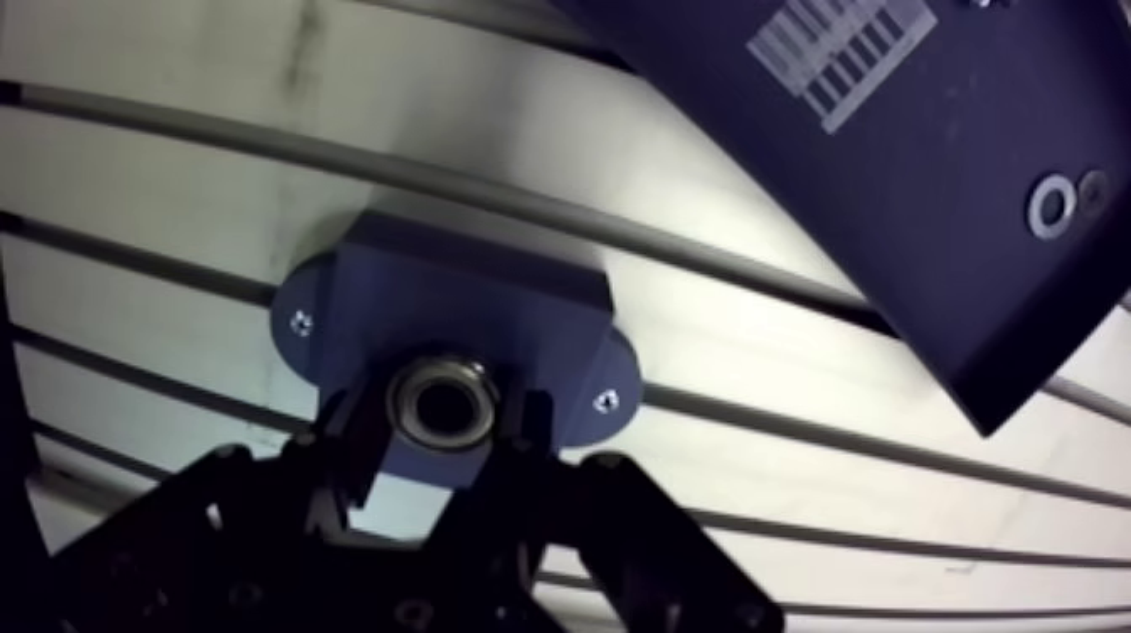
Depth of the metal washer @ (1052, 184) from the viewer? 0.165 metres
